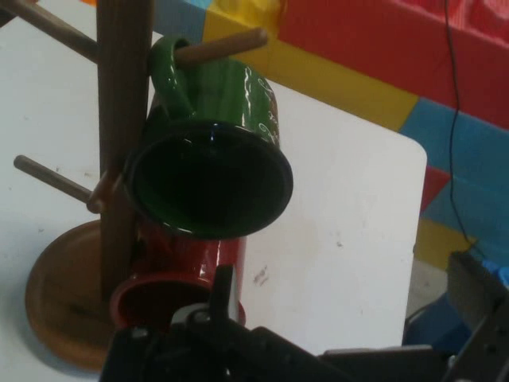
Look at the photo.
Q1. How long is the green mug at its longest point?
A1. About 10.4cm.

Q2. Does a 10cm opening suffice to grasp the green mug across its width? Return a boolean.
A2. true

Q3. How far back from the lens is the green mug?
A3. Around 32.0cm.

